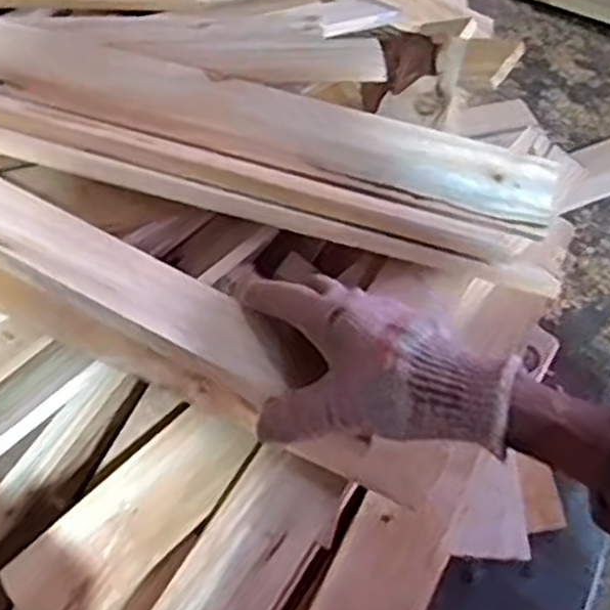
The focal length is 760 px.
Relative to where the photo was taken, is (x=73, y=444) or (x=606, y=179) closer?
(x=73, y=444)

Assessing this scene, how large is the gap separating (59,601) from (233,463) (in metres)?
0.15

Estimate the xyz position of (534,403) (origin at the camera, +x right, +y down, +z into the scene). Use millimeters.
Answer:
(122, 49, 449)

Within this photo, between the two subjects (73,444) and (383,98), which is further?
(383,98)

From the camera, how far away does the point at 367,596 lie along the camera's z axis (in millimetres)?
662

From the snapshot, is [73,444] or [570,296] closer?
[73,444]

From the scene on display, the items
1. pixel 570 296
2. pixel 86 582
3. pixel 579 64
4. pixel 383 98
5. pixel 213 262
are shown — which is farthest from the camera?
pixel 579 64

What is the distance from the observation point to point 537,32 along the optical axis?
3.755 feet

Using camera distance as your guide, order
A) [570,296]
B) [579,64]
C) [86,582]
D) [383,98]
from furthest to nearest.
[579,64] > [570,296] > [383,98] > [86,582]

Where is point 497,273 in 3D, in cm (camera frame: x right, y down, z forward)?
(14.1, -2.7, 59.4)

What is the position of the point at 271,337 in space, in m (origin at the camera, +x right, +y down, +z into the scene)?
(-0.024, 0.019, 0.520)

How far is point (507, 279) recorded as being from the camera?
59.6 cm

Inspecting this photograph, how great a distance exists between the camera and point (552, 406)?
45.0 cm

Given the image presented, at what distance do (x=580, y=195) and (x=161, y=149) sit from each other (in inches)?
23.82

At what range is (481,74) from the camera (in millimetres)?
769

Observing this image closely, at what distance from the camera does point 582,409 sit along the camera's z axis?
18.06 inches

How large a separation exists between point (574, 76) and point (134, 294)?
844mm

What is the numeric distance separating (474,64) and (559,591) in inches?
19.24

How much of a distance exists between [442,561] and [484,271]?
0.26 metres

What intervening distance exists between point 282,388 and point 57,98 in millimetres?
314

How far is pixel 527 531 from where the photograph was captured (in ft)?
2.39

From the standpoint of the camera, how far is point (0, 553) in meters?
0.62

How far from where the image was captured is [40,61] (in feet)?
2.00
